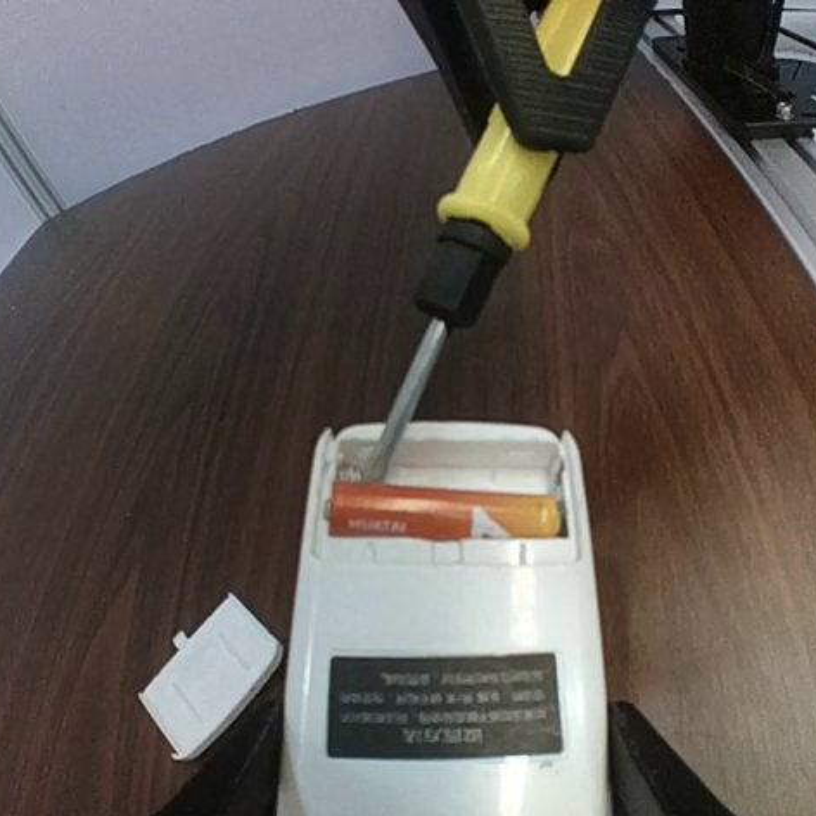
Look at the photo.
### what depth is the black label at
8.4 centimeters.

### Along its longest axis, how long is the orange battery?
4.3 centimeters.

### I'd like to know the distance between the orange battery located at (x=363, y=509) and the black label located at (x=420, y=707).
3.8 centimeters.

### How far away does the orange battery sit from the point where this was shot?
10.6 centimeters.

